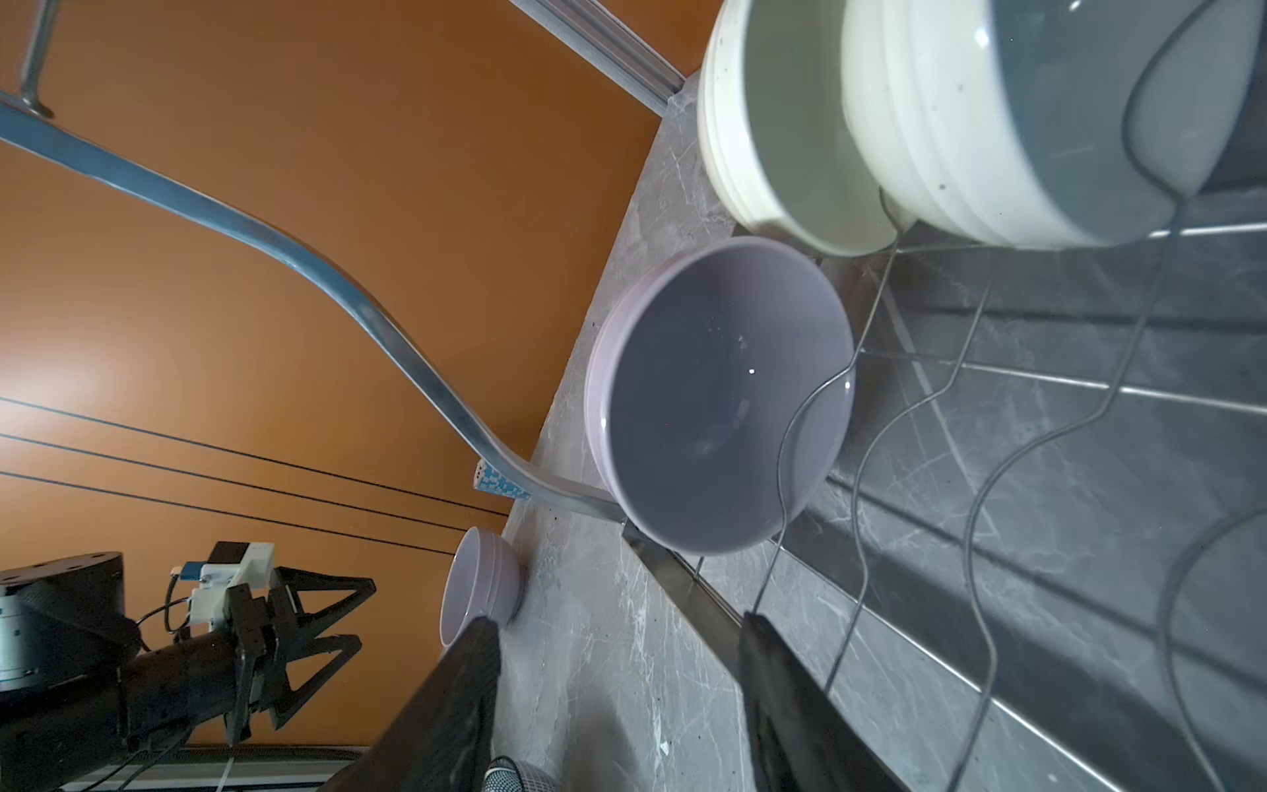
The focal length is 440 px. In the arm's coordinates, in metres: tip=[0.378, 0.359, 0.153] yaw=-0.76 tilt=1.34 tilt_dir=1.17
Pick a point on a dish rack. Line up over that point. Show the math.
Dish rack: pixel (596, 507)
Going straight down, the gripper lands at: (955, 695)
Error right in the picture ≈ -0.097 m
Error up in the picture ≈ 0.079 m
Picture right, in the arm's axes = (cos(yaw), sin(yaw)) = (cos(-0.76), sin(-0.76)) = (0.725, -0.689)
Picture up, in the arm's axes = (-sin(yaw), cos(yaw)) = (0.689, 0.725)
Move = error right × picture right + error up × picture up = -0.097 × (0.725, -0.689) + 0.079 × (0.689, 0.725) = (-0.016, 0.124) m
Target = tip + move = (0.378, 0.359) + (-0.016, 0.124) = (0.362, 0.483) m
Length of the move = √((-0.016)² + 0.124²) = 0.125 m
Lined up already (within 0.02 m)? 0.125 ≥ 0.02, so no
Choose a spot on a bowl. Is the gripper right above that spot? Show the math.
Bowl: pixel (723, 336)
Going straight down, the gripper lands at: (955, 695)
Error right in the picture ≈ -0.006 m
Error up in the picture ≈ 0.124 m
Picture right, in the arm's axes = (cos(yaw), sin(yaw)) = (cos(-0.76), sin(-0.76)) = (0.725, -0.689)
Picture up, in the arm's axes = (-sin(yaw), cos(yaw)) = (0.689, 0.725)
Move = error right × picture right + error up × picture up = -0.006 × (0.725, -0.689) + 0.124 × (0.689, 0.725) = (0.081, 0.094) m
Target = tip + move = (0.378, 0.359) + (0.081, 0.094) = (0.459, 0.453) m
Length of the move = √(0.081² + 0.094²) = 0.124 m
Lined up (within 0.02 m)? 0.124 ≥ 0.02, so no
